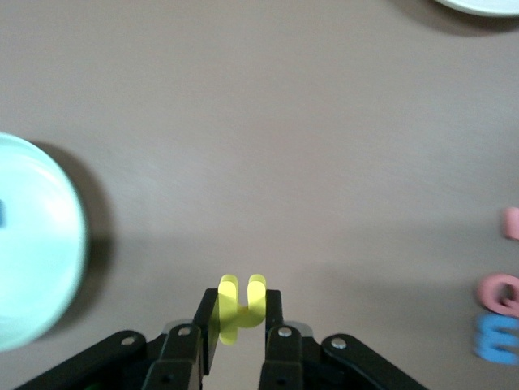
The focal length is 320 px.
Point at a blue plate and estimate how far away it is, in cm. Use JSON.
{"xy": [42, 215], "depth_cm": 30.1}
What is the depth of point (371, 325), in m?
0.27
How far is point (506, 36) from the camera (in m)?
0.26
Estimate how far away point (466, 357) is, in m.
0.26
